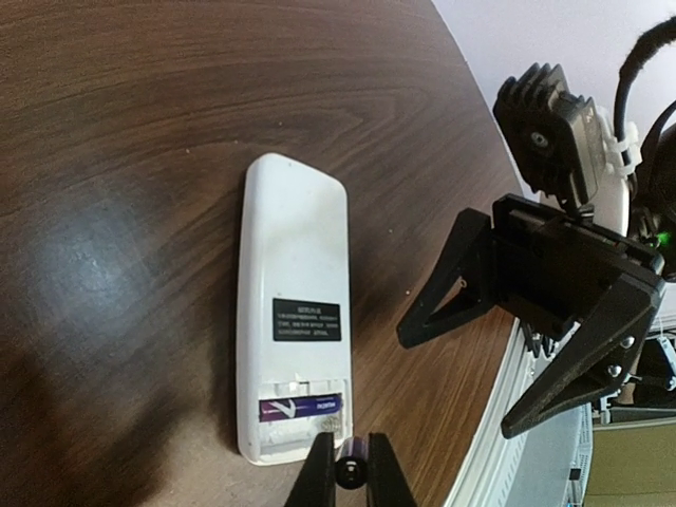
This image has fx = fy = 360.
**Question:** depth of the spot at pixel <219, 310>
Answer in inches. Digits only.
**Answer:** 5.4

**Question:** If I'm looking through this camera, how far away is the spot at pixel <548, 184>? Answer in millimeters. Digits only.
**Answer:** 126

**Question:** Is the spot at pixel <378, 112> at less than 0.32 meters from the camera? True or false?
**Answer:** true

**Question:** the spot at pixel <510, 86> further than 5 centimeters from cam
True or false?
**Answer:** true

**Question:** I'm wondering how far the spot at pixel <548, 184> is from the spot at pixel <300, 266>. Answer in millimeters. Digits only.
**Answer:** 109

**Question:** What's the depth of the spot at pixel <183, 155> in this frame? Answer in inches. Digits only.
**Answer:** 5.3

